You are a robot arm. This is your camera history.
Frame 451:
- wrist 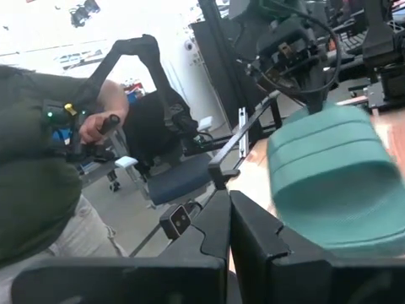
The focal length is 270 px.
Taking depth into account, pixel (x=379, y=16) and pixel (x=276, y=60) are thirty-six centimetres apart.
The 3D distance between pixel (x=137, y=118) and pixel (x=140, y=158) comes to twenty-six centimetres.
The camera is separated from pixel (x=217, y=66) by seventy-five centimetres.
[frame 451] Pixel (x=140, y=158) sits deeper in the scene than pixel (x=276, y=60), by one hundred forty-two centimetres.
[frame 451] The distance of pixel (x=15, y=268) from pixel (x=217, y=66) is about sixty-eight centimetres.
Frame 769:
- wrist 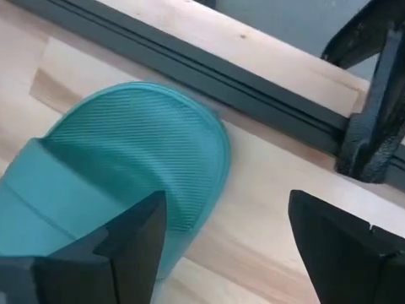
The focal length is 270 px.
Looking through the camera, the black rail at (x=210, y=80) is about fifteen centimetres away.
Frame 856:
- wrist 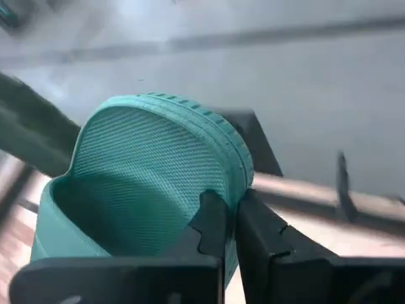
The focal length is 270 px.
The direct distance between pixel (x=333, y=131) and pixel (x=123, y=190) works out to one hundred fifty-one centimetres.
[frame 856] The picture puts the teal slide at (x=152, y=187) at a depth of twelve centimetres.
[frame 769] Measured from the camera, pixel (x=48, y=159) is thirteen centimetres away.
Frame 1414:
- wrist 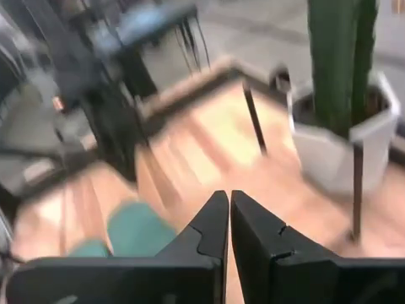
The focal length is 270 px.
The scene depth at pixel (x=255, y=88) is seventy-three centimetres.
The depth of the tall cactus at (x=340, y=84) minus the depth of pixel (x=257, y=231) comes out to twenty-six centimetres.
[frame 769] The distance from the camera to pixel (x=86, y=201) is twelve centimetres.
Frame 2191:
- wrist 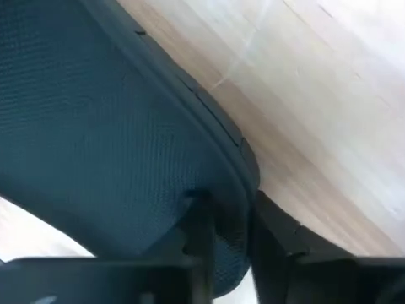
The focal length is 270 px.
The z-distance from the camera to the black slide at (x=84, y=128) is eleven centimetres.
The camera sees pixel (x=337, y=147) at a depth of eight centimetres.
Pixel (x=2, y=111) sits twelve centimetres from the camera.
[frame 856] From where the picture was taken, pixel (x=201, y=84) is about two hundred six centimetres away.
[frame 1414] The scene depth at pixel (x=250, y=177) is forty-six centimetres.
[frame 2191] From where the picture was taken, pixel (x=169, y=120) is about ten centimetres away.
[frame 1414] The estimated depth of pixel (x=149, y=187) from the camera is sixty centimetres.
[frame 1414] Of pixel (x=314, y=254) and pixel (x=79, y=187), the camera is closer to pixel (x=314, y=254).
